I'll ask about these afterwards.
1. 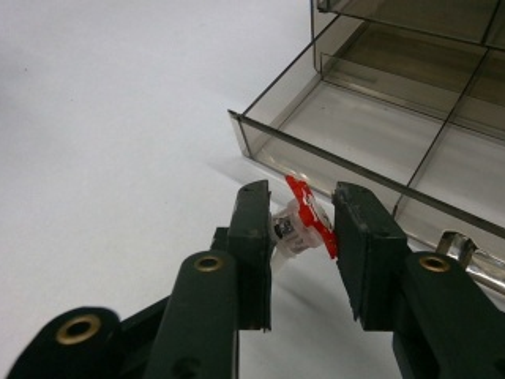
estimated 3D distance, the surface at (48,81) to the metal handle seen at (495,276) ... 28.3 centimetres
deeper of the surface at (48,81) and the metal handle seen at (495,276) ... the surface at (48,81)
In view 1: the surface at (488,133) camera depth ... 15.3 centimetres
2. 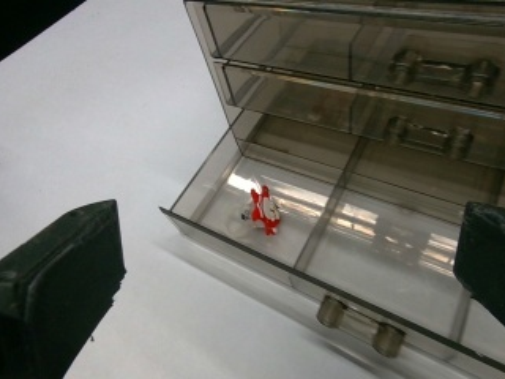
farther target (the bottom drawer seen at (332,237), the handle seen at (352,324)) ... the bottom drawer
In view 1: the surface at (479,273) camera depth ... 10.4 centimetres
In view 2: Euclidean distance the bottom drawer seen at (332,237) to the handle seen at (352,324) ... 5.3 centimetres
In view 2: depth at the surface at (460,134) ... 14.0 centimetres
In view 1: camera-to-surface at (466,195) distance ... 13.8 centimetres
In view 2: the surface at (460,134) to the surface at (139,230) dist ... 18.4 centimetres
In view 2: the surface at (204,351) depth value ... 16.8 centimetres
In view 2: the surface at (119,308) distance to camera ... 19.0 centimetres
